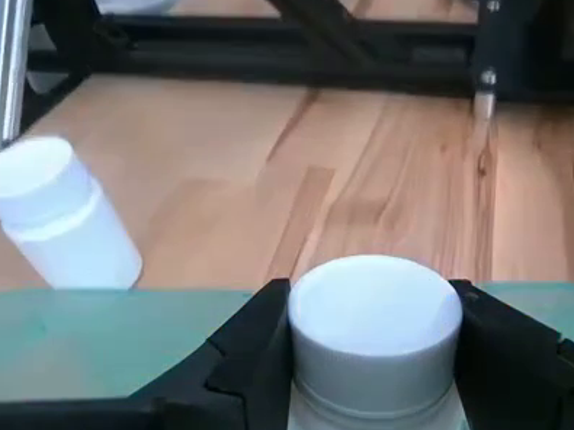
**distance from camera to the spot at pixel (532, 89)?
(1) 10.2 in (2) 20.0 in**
(1)

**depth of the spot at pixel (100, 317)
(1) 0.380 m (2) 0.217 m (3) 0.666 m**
(2)

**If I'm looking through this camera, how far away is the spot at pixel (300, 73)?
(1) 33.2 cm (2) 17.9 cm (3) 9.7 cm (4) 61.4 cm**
(1)

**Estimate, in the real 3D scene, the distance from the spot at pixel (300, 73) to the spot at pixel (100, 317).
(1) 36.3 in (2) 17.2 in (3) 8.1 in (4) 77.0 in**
(3)

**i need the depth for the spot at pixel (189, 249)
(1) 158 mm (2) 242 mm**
(2)

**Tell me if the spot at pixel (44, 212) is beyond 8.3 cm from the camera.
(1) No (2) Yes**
(2)

